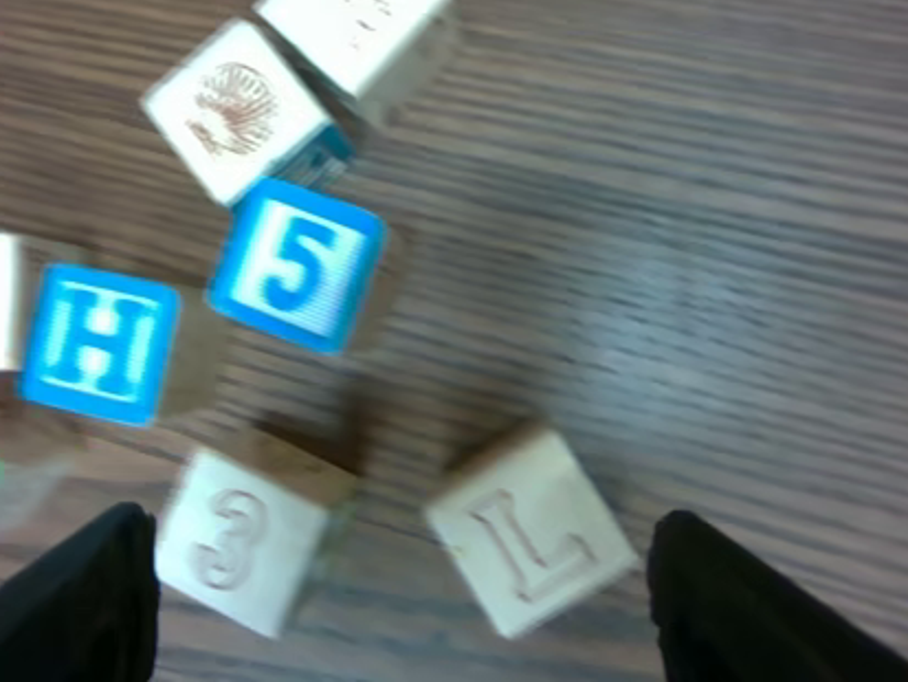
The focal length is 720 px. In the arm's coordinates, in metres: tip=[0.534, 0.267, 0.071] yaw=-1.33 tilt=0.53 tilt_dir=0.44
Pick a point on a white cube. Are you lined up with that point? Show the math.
White cube: at (522, 520)
Spot straight below the gripper: (447, 480)
Gap right in the picture ≈ 0.014 m
Gap up in the picture ≈ -0.006 m
Picture right, in the arm's axes = (cos(yaw), sin(yaw)) = (cos(-1.33), sin(-1.33)) = (0.238, -0.971)
Picture up, in the arm's axes = (-sin(yaw), cos(yaw)) = (0.971, 0.238)
Move = gap right × picture right + gap up × picture up = 0.014 × (0.238, -0.971) + (-0.006) × (0.971, 0.238) = (-0.002, -0.015) m
New position = tip + move = (0.534, 0.267) + (-0.002, -0.015) = (0.532, 0.252) m
Distance to move = √((-0.002)² + (-0.015)²) = 0.015 m
Lined up (within 0.02 m)? 0.015 < 0.02, so yes
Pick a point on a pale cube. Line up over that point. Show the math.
Pale cube: at (361, 7)
Spot straight below the gripper: (447, 480)
Gap right in the picture ≈ -0.018 m
Gap up in the picture ≈ 0.097 m
Picture right, in the arm's axes = (cos(yaw), sin(yaw)) = (cos(-1.33), sin(-1.33)) = (0.238, -0.971)
Picture up, in the arm's axes = (-sin(yaw), cos(yaw)) = (0.971, 0.238)
Move = gap right × picture right + gap up × picture up = -0.018 × (0.238, -0.971) + 0.097 × (0.971, 0.238) = (0.090, 0.041) m
New position = tip + move = (0.534, 0.267) + (0.090, 0.041) = (0.624, 0.308) m
Distance to move = √(0.090² + 0.041²) = 0.099 m
Lined up before moving (within 0.02 m)? 0.099 ≥ 0.02, so no
